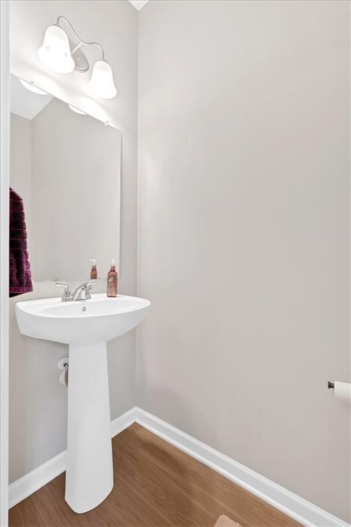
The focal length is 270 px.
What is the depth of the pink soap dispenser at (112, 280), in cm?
152.6
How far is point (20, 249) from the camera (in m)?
0.98
